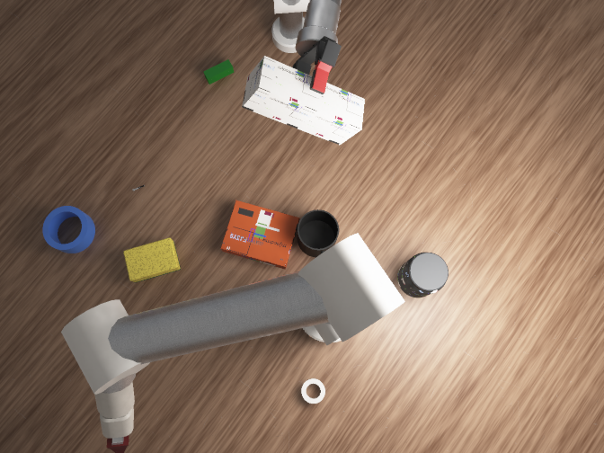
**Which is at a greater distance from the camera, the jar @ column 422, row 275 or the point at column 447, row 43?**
The point at column 447, row 43.

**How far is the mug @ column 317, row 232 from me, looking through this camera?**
1.26 m.

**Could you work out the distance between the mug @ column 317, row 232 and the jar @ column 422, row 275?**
0.27 m.

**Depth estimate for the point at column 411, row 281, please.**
1.14 m.

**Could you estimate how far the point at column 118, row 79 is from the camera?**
1.34 m.

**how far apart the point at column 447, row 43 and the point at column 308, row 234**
0.61 m.

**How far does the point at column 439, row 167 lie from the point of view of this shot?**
1.30 m.

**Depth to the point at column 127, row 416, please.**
0.96 m.

